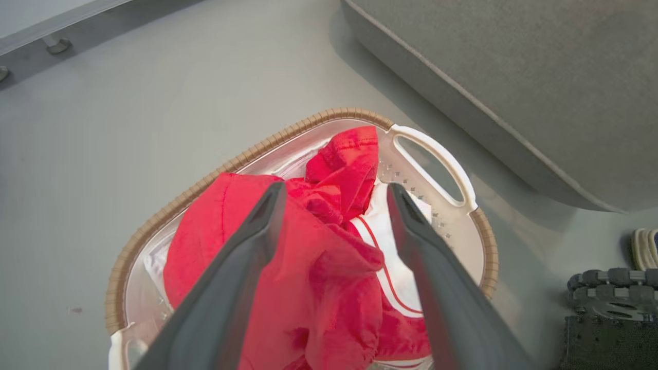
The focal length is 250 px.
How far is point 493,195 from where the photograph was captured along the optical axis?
0.435 meters

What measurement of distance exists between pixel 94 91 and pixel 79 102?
28 millimetres

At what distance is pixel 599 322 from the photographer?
0.314 meters

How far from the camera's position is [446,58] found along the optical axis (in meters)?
0.340

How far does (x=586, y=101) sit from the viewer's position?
25.8cm

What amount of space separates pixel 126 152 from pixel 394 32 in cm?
43.6

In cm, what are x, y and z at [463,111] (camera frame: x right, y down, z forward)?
(20.5, -10.0, 38.6)

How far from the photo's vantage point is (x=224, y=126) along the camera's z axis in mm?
404

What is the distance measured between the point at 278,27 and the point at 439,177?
1.400ft

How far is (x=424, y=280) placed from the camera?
0.072 meters

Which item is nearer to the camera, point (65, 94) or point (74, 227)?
point (74, 227)

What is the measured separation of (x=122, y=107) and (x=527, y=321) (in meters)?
0.707

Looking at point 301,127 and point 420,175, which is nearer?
point 301,127

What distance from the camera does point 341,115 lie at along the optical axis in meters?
0.263

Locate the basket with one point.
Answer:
[206,180]

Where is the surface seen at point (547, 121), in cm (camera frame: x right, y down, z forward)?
(26.4, -6.7, 29.9)

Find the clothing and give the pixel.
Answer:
(308, 257)

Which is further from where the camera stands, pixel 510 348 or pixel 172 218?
pixel 172 218

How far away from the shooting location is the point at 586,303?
33.2cm
